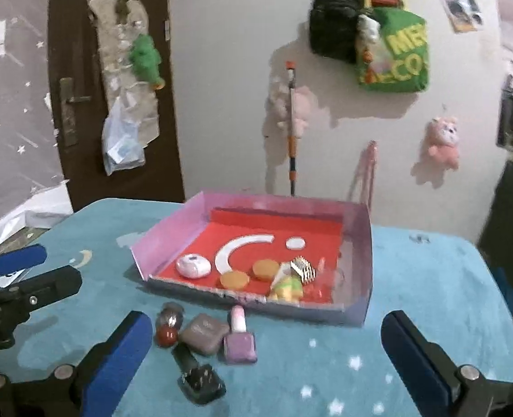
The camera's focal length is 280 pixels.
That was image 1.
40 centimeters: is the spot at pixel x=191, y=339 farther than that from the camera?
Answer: no
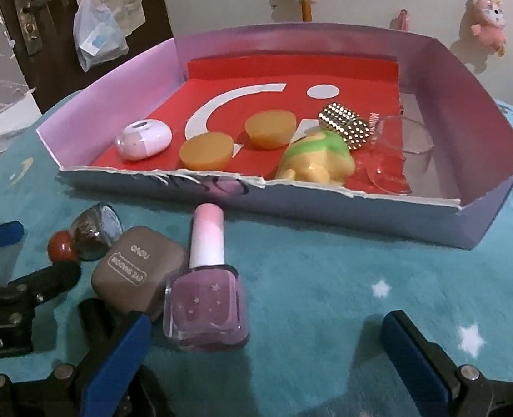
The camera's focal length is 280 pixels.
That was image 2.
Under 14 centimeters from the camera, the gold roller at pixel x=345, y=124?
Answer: no
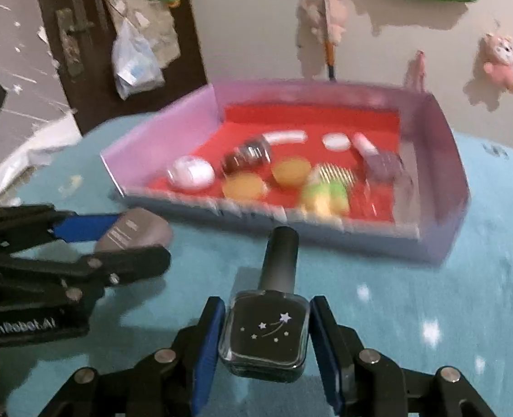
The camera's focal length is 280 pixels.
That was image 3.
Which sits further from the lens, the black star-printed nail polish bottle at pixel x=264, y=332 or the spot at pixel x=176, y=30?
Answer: the spot at pixel x=176, y=30
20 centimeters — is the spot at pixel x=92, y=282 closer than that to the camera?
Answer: yes
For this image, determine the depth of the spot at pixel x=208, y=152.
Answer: approx. 35.4 centimeters
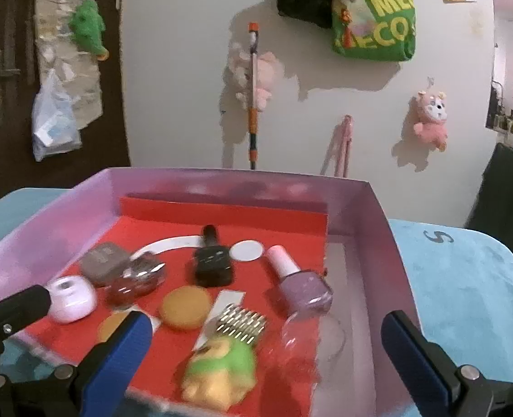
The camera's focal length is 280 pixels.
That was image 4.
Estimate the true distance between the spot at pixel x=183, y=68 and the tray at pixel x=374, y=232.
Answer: approx. 118.6 centimeters
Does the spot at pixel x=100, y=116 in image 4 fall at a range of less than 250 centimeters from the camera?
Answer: yes
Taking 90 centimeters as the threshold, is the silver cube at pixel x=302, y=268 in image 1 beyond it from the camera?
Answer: no
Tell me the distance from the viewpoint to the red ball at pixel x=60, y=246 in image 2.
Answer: approx. 14.6 centimeters
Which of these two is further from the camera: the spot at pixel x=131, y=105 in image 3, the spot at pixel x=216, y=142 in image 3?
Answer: the spot at pixel x=131, y=105 in image 3
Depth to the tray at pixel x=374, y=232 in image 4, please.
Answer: approx. 21.9 centimeters
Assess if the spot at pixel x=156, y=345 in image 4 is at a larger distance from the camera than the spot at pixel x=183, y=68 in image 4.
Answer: no
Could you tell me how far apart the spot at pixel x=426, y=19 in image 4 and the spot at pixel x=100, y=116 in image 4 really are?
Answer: approx. 147.7 centimeters
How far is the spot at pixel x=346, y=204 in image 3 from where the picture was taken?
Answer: approx. 19.0 centimeters
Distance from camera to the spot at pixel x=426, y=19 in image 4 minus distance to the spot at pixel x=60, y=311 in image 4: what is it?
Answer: approx. 63.7 centimeters
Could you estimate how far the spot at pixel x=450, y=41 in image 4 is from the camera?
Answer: approx. 81.7 centimeters
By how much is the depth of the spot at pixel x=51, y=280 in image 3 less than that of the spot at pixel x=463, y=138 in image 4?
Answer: 90.7 centimeters
